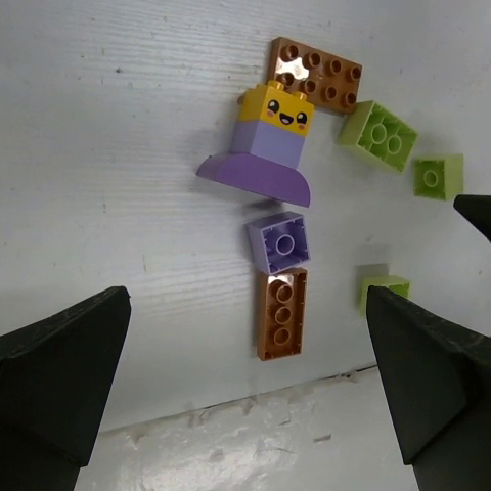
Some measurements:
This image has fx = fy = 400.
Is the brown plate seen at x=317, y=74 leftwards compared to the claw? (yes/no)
No.
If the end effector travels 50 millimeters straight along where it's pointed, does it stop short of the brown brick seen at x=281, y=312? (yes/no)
Yes.
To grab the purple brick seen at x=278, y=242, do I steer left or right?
right
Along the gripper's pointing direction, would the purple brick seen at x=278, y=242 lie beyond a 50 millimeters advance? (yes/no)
Yes.
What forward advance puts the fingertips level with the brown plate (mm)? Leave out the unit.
162
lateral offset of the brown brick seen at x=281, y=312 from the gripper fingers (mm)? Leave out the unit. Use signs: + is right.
+21
